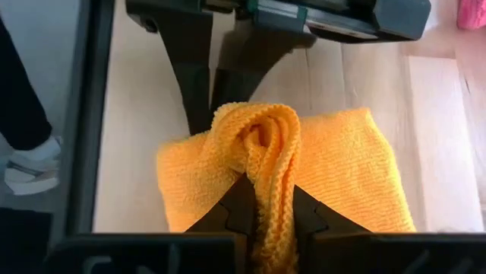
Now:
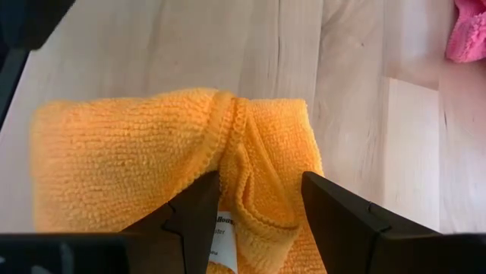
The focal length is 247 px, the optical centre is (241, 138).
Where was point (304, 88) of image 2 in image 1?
[334, 82]
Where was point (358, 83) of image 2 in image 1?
[381, 67]
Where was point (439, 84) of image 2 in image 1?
[455, 52]
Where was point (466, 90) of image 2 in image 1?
[483, 53]
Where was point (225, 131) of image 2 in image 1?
moved
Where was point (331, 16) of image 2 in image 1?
hidden
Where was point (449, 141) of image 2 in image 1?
[474, 103]
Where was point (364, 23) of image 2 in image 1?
hidden
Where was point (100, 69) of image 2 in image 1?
[166, 98]
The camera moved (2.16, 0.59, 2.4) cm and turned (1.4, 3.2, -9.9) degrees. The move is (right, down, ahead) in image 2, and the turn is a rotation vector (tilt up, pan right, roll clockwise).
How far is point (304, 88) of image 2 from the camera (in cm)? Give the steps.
In image 1: (334, 82)
Lens distortion: small
Without the rotation = (334, 82) rotated by (-1.4, -3.2, 9.9) degrees = (326, 105)
Parallax in x = 326 − 304 = 22 px
Pixels from centre = 326 − 241 = 85 px
Depth = (focal length × move right − pixels from centre × move ahead) ÷ parallax = (247 × 2.16 − 85 × 2.4) ÷ 22 = (533.52 − 204) ÷ 22 = 329.52 ÷ 22 = 15.0 cm
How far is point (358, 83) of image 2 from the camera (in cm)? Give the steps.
In image 1: (381, 67)
Lens distortion: small
Without the rotation = (381, 67) rotated by (-1.4, -3.2, 9.9) degrees = (372, 98)
Parallax in y = 98 − 83 = 15 px
Pixels from centre = 98 − 138 = -40 px
Depth = (focal length × move down − pixels from centre × move ahead) ÷ parallax = (247 × 0.59 − (-40) × 2.4) ÷ 15 = (145.73 − (-96)) ÷ 15 = 241.73 ÷ 15 = 16.1 cm
